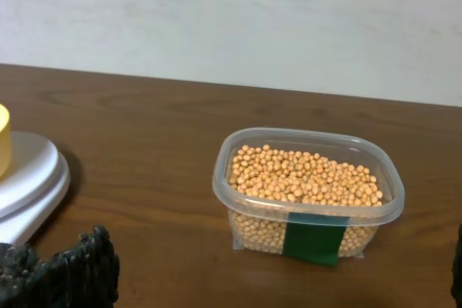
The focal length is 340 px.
Along the gripper's pointing direction, the container seen at (264, 218) lies ahead of the fingertips by 14 cm.
With the gripper as reference, the container seen at (264, 218) sits to the left.
In the gripper's forward direction, the gap from the tips to the scale seen at (3, 213) measures 15 cm.
The horizontal offset in the image from the tool tip to the scale seen at (3, 213) is 22 cm left.
